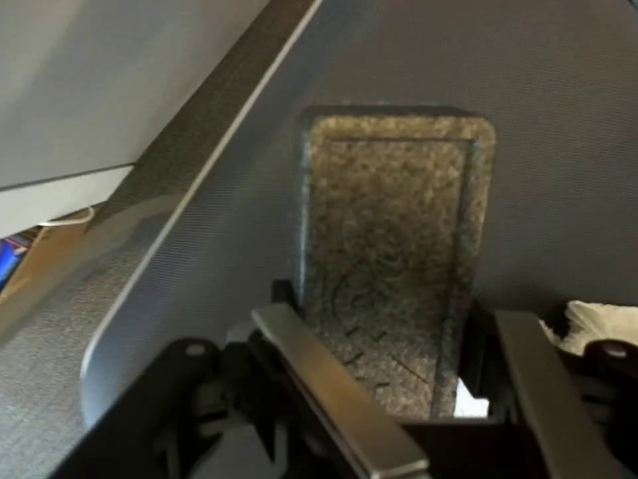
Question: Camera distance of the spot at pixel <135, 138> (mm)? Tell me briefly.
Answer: I'd say 969mm.

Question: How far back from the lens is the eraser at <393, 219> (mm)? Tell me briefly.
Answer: About 131mm.

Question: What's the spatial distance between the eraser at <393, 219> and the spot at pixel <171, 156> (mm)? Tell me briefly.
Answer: Around 1071mm, point to point.

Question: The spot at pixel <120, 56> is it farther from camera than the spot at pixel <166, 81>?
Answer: Nope.

